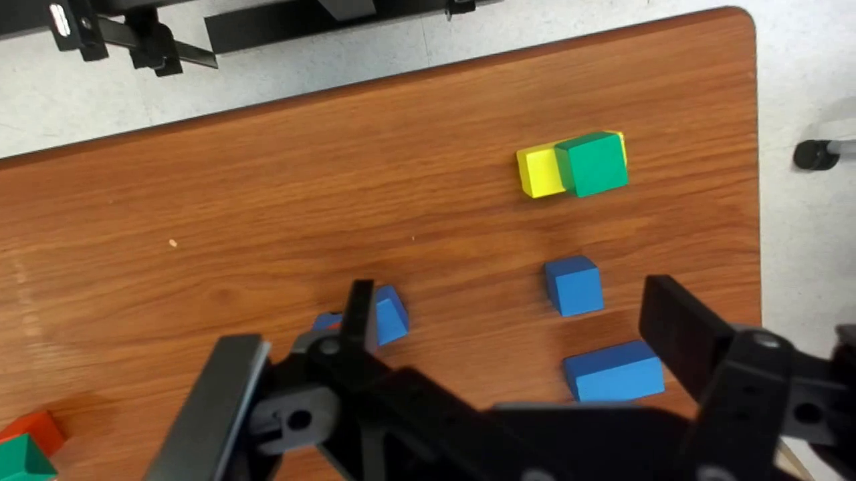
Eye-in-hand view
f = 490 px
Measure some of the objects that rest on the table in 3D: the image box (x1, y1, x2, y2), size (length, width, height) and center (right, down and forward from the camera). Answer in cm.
blue block: [544, 256, 604, 317], [3.3, 3.2, 2.6], [9.9, 3.0, 34.0] cm

